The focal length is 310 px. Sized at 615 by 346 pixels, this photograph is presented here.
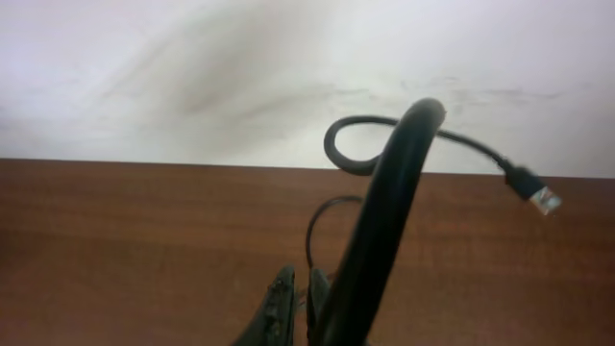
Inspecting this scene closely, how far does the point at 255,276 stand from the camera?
1.546 feet

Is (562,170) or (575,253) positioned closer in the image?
(575,253)

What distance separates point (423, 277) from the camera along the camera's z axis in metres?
0.43

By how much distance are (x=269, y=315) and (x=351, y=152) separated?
1.376 feet

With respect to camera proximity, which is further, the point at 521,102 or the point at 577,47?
the point at 521,102

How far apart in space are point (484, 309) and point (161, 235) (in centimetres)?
49.8

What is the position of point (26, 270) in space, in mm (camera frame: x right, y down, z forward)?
(-489, 174, 543)

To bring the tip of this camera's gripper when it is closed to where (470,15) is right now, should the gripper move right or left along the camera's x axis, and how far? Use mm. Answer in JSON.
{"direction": "right", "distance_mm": 135}

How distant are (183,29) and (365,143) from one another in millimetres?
269

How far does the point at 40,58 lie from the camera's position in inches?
14.55

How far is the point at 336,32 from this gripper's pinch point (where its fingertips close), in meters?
0.25

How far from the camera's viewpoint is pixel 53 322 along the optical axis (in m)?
0.49

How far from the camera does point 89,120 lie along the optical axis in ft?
1.60

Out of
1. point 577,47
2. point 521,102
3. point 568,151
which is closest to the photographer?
point 577,47

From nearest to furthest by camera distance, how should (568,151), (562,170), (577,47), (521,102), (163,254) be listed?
(577,47) → (521,102) → (568,151) → (562,170) → (163,254)

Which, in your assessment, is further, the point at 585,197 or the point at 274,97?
the point at 585,197

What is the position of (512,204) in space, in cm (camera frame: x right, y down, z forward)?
(30.5, 4.8, 45.4)

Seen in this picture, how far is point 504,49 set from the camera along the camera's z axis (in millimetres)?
277

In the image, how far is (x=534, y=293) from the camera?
1.311 feet

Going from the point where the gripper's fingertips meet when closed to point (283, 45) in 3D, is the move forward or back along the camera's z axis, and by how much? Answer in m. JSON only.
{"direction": "forward", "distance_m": 0.211}

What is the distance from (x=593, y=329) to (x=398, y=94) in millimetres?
369

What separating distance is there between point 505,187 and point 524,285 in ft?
0.46

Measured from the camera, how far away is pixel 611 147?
38.2cm

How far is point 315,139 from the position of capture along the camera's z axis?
17.91 inches

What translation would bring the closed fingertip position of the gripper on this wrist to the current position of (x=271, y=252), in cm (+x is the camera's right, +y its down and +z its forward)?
(-5.2, 9.0, 38.8)

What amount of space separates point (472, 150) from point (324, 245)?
0.25 meters

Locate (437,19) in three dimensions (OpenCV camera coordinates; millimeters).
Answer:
(111, -127, 259)
